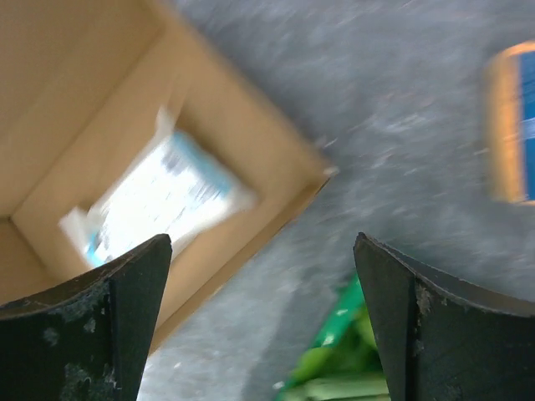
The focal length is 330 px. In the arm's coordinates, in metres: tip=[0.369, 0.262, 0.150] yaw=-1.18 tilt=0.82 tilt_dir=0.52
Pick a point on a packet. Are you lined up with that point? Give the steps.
Packet: pixel (160, 196)
Spot straight below the gripper: (283, 211)
Offset right in the picture ≈ -0.095 m
Offset up in the picture ≈ 0.014 m
Picture right, in the arm's axes = (cos(yaw), sin(yaw)) = (cos(-1.18), sin(-1.18)) = (0.381, -0.925)
Picture up, in the arm's axes = (-sin(yaw), cos(yaw)) = (0.925, 0.381)
Move = offset right × picture right + offset up × picture up = -0.095 × (0.381, -0.925) + 0.014 × (0.925, 0.381) = (-0.023, 0.093) m
Target = tip + move = (0.369, 0.262) + (-0.023, 0.093) = (0.346, 0.355) m
Length of the move = √((-0.023)² + 0.093²) = 0.096 m
Lined up (within 0.02 m)? 0.096 ≥ 0.02, so no
